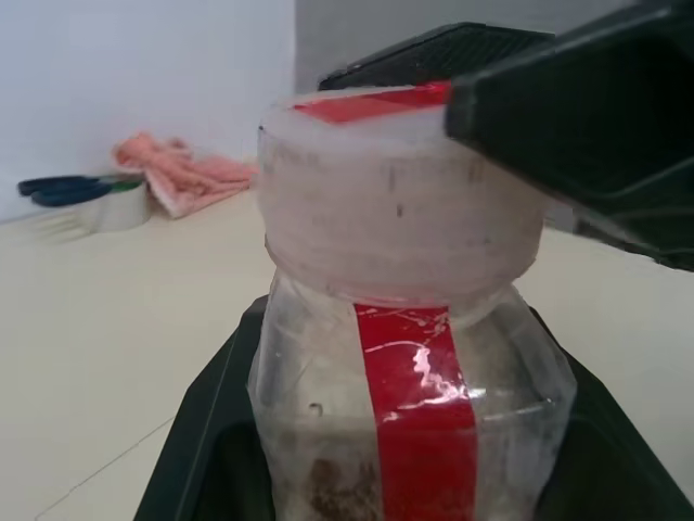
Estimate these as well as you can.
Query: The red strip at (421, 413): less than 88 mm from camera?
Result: Yes
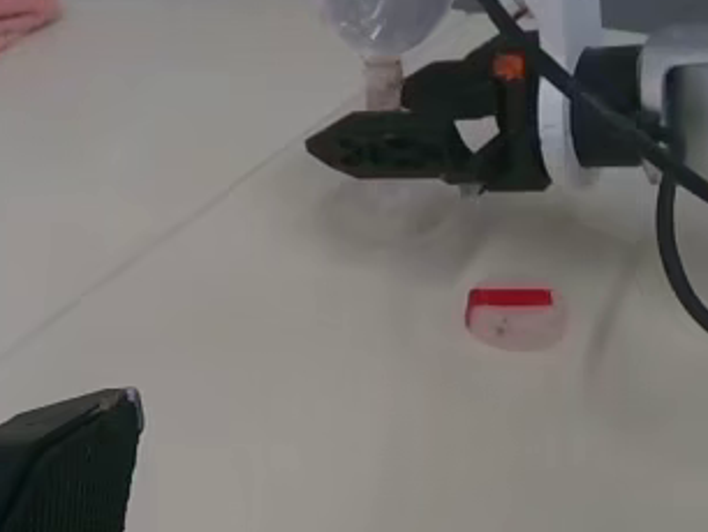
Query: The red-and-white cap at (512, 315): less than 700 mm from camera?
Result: Yes
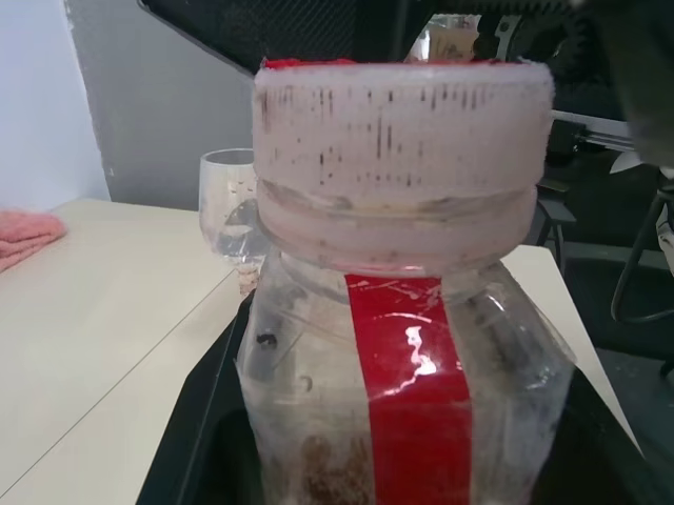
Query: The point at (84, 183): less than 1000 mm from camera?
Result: Yes
